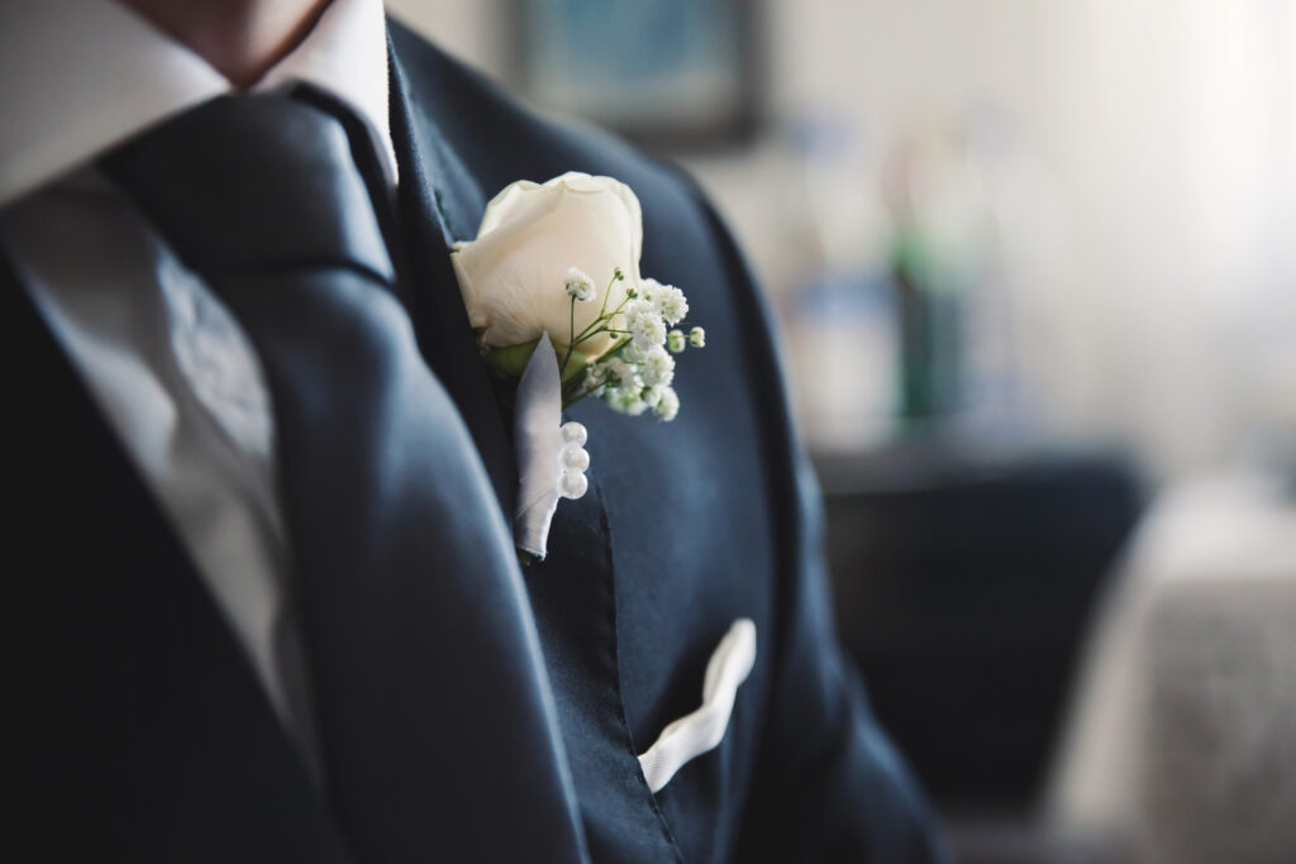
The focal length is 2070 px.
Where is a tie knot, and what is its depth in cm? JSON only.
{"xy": [255, 187], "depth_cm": 47.1}
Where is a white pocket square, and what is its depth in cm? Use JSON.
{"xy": [710, 709], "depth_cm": 59.9}
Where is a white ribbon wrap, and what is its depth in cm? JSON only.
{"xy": [544, 449], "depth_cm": 52.5}
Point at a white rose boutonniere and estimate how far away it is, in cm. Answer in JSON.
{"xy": [568, 323], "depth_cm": 52.9}
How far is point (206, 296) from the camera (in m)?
0.475
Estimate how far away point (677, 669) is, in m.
0.617
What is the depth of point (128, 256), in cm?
47.6
